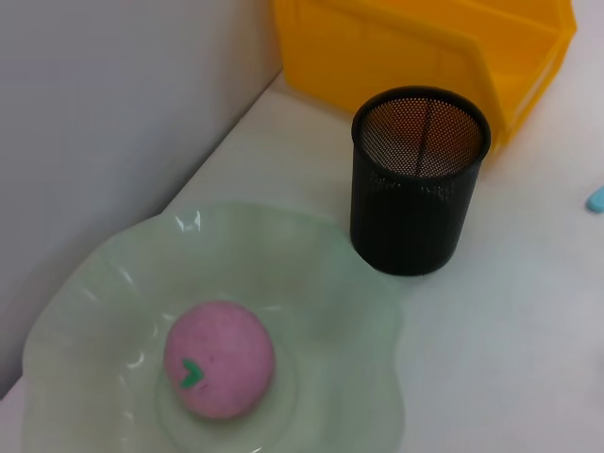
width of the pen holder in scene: 7.5 cm
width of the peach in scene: 6.2 cm
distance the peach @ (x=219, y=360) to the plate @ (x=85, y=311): 9.7 cm
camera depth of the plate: 35.8 cm
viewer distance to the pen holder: 32.9 cm
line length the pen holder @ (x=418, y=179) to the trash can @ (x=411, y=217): 3.8 cm
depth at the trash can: 36.0 cm
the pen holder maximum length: 12.9 cm
